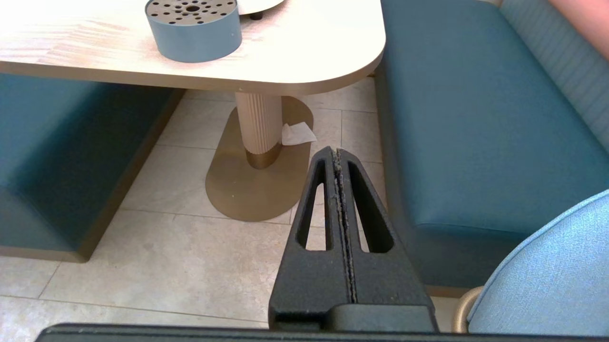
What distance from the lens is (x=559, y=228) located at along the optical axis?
0.869ft

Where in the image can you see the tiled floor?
(157, 246)

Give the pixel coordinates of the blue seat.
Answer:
(476,118)
